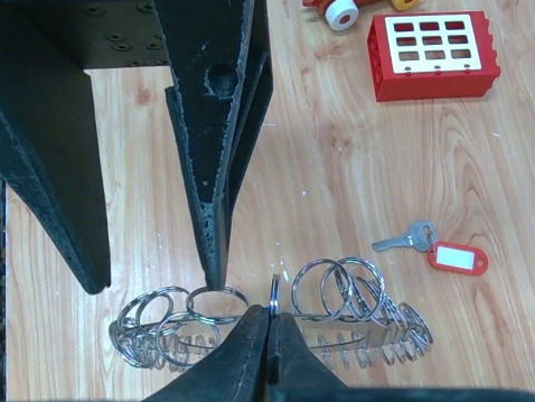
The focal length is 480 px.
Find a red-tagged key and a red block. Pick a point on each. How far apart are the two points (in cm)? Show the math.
Red-tagged key: pixel (460, 259), depth ≈ 37.5 cm
Red block: pixel (434, 54), depth ≈ 39.2 cm
Difference in the image plane ≈ 16.9 cm
Depth difference = 39.2 − 37.5 = 1.7 cm
Distance = √(difference in the image plane² + depth difference²) = √(16.9² + 1.7²) = 17.0 cm
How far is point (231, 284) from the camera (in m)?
0.368
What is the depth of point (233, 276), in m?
0.370
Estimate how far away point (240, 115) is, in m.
0.149
